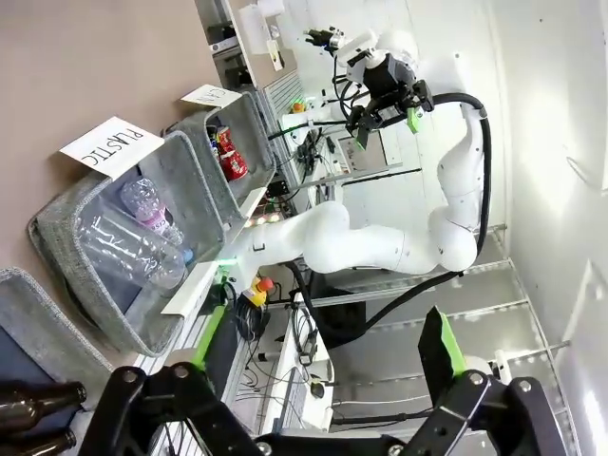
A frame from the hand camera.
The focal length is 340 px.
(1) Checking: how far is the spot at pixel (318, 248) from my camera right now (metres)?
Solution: The camera is 0.826 m from the spot at pixel (318, 248).
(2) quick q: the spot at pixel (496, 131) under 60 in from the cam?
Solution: Nope.
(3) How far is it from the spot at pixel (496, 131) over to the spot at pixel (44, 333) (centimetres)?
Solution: About 398.8 cm apart.
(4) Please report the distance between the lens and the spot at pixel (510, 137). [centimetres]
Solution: Its depth is about 319.0 cm.
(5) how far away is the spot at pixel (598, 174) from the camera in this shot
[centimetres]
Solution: It's about 166.9 cm away.
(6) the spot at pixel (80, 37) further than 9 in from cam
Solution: Yep.
